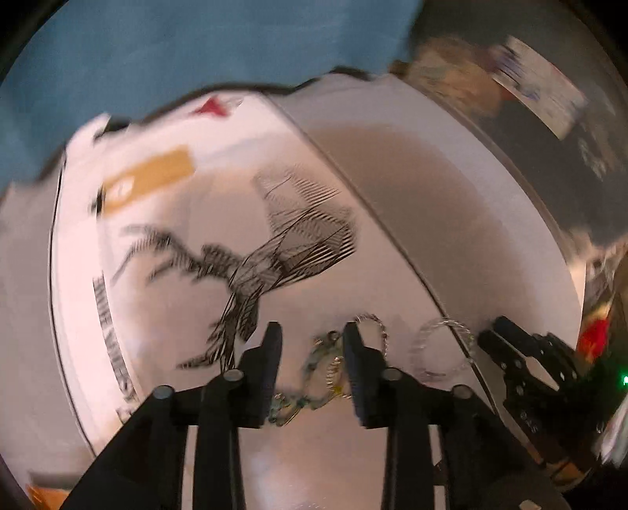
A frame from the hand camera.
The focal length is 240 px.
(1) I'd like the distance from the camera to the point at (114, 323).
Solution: 138 millimetres
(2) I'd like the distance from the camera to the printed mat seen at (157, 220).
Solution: 180 millimetres
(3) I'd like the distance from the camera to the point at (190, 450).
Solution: 112 millimetres
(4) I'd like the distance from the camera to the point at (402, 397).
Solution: 65 millimetres
